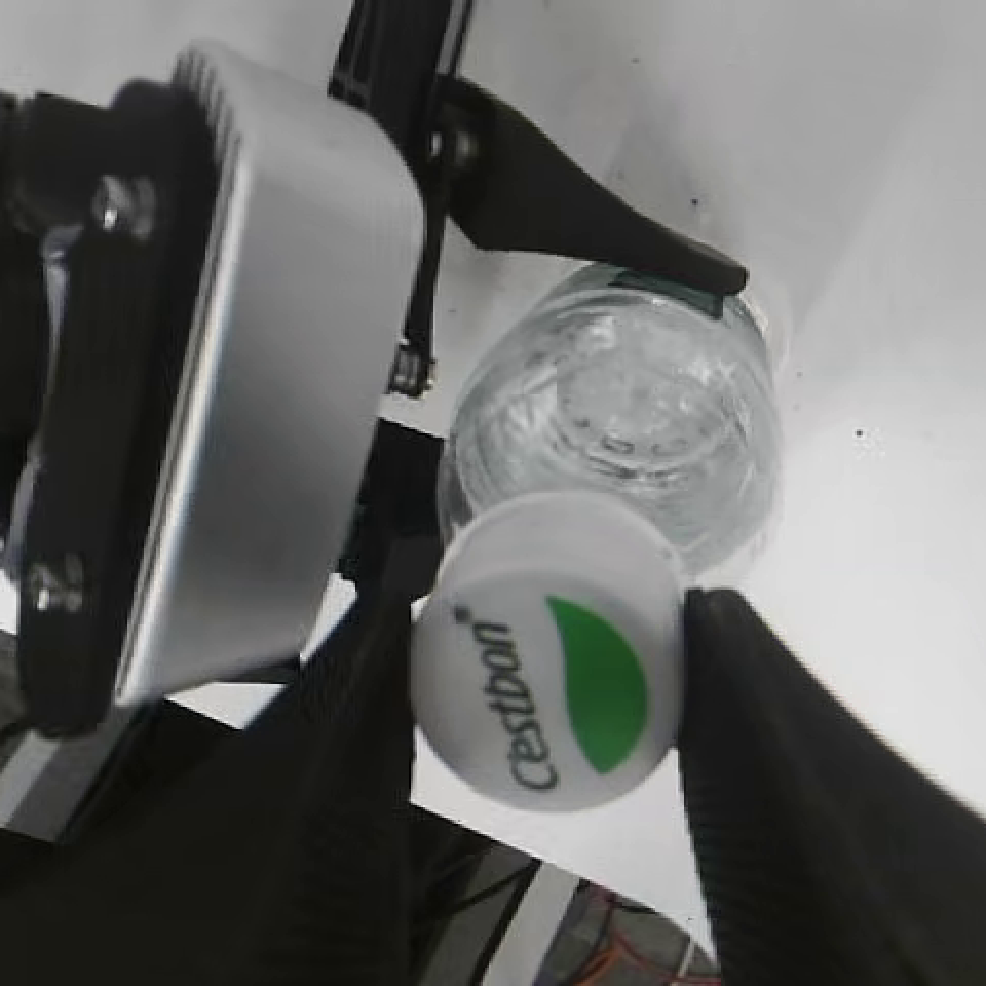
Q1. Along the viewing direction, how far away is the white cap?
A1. Its depth is about 4.2 inches.

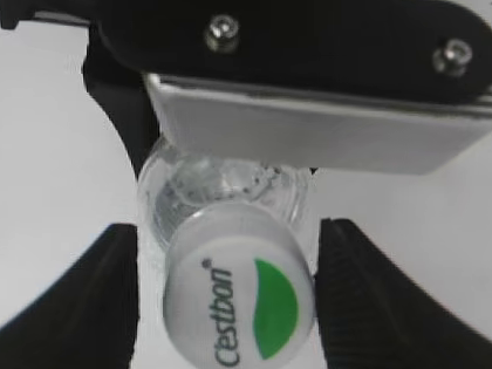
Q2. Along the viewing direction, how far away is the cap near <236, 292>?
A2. Its depth is about 4.5 inches.

